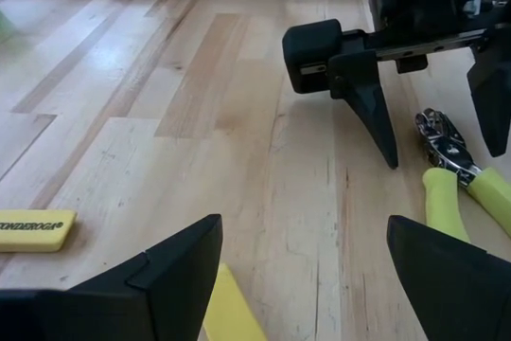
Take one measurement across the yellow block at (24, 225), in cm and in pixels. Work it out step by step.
Actual size: about 2.4 cm
Endpoints: (24, 209), (24, 252)
Size in pixels = 252 - 209 = 43 px
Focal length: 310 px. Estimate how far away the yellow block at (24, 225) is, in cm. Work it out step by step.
Depth = focal length * actual size / size in pixels = 310 * 2.4 / 43 = 17.3 cm
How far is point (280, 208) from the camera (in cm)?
18.1
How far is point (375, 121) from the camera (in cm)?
19.3
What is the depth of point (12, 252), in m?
0.165
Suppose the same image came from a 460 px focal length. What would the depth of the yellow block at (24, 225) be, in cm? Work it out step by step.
Depth = focal length * actual size / size in pixels = 460 * 2.4 / 43 = 25.7 cm
